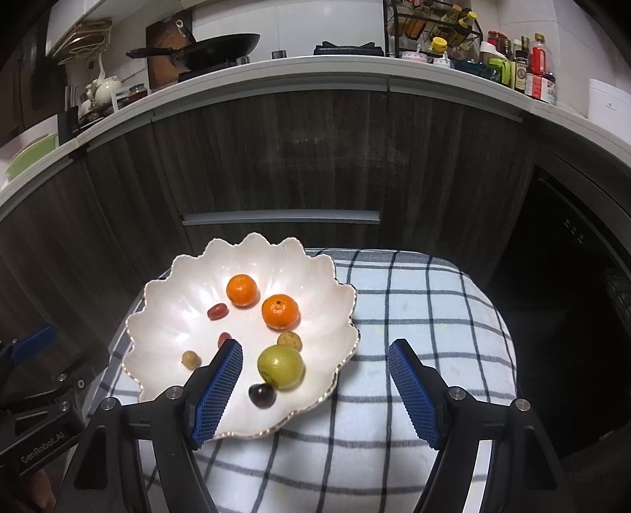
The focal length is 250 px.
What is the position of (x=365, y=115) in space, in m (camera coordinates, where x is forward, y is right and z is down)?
(0.478, 0.107, -0.309)

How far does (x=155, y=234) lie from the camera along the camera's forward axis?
751 mm

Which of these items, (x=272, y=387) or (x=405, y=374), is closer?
(x=405, y=374)

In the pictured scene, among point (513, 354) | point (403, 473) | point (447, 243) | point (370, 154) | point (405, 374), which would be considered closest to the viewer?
point (405, 374)

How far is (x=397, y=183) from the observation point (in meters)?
0.574

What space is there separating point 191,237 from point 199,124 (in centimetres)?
37.1

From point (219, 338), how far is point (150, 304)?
111mm

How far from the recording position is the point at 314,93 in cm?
45.8

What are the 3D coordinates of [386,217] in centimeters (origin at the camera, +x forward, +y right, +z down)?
(63.9, 18.6, -10.5)

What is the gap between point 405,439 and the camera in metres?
0.195

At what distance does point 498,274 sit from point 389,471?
2.280ft

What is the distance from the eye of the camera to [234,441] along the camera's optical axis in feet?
0.664

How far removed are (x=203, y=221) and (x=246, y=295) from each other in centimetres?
46.8

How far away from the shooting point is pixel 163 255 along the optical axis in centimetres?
81.1

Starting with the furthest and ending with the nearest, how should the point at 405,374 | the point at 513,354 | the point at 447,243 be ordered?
the point at 447,243 → the point at 513,354 → the point at 405,374

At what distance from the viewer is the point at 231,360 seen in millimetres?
97

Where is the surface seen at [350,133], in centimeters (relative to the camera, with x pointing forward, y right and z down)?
(51.1, 7.8, -27.6)

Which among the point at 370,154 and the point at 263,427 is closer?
the point at 263,427

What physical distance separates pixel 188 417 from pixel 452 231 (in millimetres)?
726

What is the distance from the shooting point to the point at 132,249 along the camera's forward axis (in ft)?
2.650

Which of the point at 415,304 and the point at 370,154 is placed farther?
the point at 370,154

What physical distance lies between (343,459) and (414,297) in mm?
240

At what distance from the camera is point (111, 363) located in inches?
10.04
